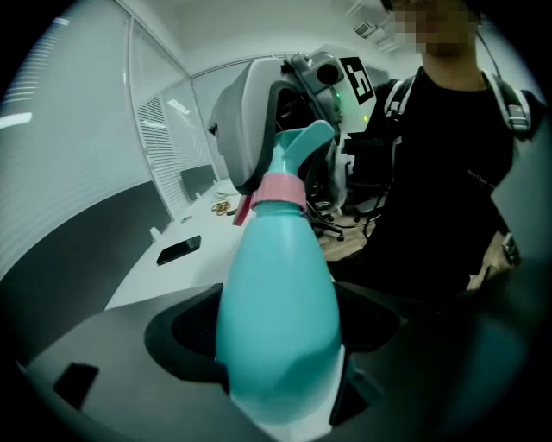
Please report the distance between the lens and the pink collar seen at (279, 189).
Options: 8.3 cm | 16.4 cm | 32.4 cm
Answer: 8.3 cm
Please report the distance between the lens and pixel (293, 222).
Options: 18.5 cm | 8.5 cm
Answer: 8.5 cm
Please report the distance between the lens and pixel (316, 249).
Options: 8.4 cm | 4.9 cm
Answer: 8.4 cm
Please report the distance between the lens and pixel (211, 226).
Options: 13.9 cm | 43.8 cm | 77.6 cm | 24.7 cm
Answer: 43.8 cm
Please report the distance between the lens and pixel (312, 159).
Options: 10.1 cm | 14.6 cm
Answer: 10.1 cm
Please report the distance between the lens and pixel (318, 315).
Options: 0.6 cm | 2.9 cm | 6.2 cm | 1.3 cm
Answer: 6.2 cm
